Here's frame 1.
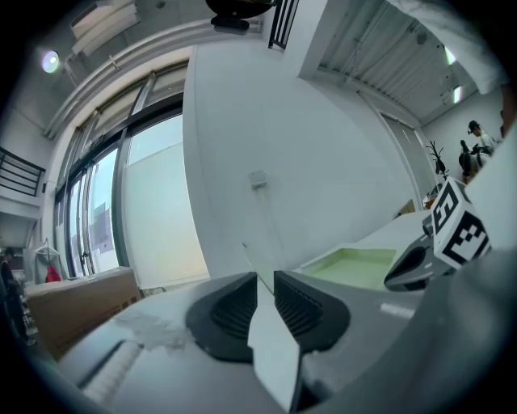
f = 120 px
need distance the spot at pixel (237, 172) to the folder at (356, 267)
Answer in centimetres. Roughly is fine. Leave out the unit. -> 68
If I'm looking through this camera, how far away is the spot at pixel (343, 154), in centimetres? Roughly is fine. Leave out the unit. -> 75
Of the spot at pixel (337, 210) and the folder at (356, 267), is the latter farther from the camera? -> No
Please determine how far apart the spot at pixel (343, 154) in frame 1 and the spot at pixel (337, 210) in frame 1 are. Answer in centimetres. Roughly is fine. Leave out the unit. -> 44
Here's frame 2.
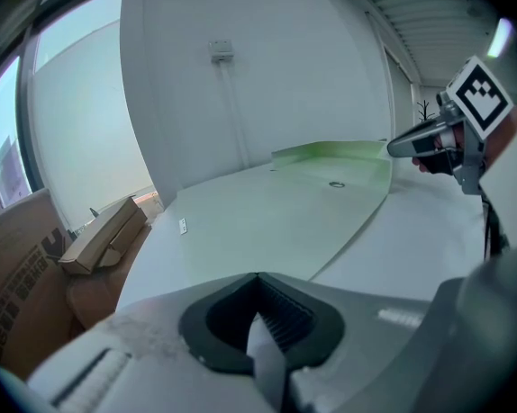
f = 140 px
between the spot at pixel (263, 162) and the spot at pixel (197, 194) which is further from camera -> spot at pixel (263, 162)
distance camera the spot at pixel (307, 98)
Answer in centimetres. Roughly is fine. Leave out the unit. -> 55
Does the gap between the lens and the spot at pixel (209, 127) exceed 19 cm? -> Yes
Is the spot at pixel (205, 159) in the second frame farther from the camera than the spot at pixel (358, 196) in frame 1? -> No
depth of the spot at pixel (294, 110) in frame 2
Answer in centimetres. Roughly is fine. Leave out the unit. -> 55
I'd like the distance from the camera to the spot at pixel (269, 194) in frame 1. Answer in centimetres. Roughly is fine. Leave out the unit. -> 64
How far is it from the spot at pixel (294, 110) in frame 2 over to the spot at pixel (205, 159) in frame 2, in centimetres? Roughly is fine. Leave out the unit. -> 47
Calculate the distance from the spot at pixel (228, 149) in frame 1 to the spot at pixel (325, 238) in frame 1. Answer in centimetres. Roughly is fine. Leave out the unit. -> 75
